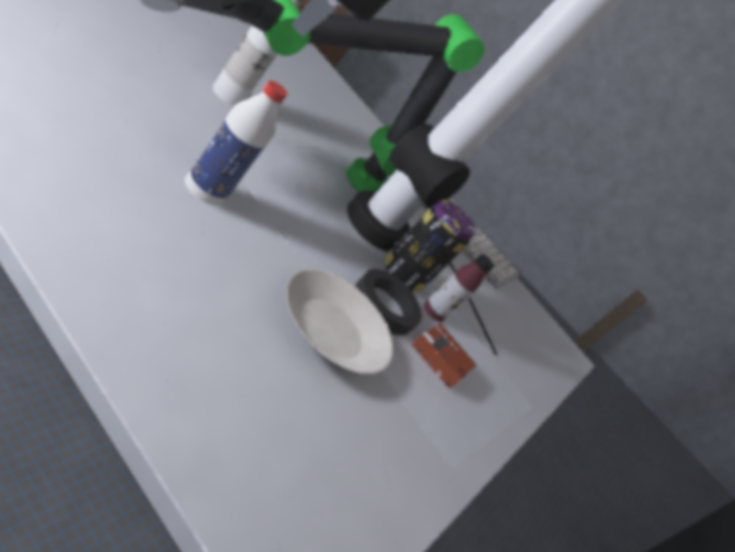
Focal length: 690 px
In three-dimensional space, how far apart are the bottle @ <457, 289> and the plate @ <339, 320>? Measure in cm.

23.6cm.

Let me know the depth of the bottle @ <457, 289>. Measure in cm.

110.6cm.

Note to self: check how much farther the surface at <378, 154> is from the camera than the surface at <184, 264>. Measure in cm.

41.2cm.

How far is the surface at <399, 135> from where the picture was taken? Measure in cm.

122.7cm.

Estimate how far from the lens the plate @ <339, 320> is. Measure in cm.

96.2cm.

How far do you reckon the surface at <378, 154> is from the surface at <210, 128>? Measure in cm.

31.3cm.

